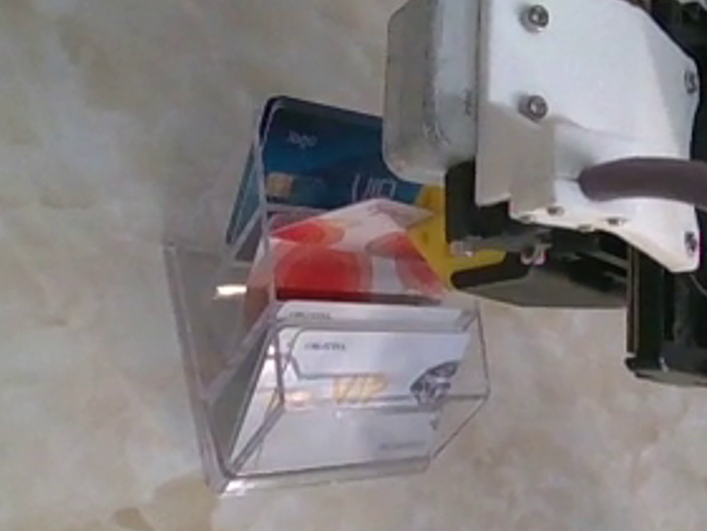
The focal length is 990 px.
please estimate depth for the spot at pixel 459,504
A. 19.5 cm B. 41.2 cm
B. 41.2 cm
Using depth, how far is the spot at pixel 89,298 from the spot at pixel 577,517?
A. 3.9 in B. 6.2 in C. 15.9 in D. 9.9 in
D. 9.9 in
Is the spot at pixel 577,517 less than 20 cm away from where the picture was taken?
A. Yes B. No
B. No
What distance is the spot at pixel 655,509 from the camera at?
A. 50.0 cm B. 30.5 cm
A. 50.0 cm
